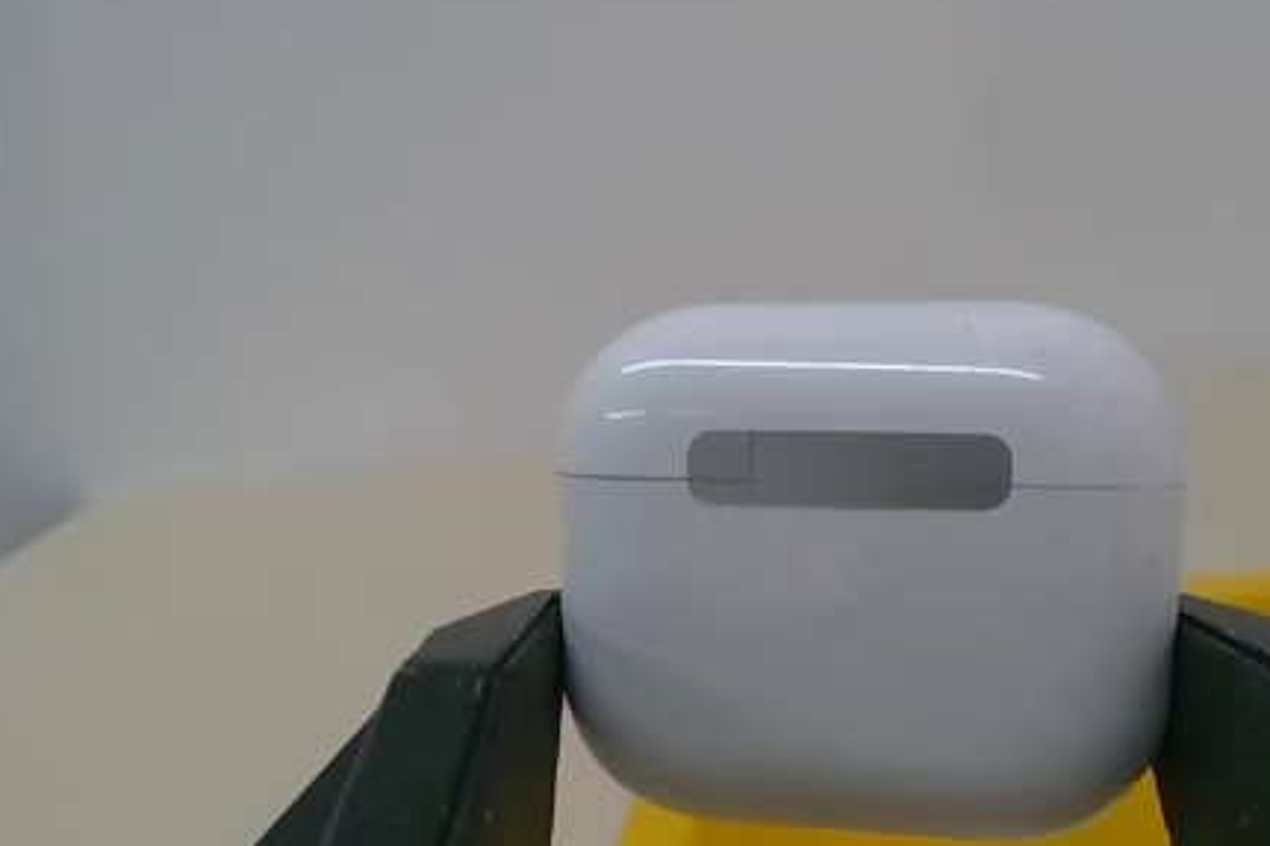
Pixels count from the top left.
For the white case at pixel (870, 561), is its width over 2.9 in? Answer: No
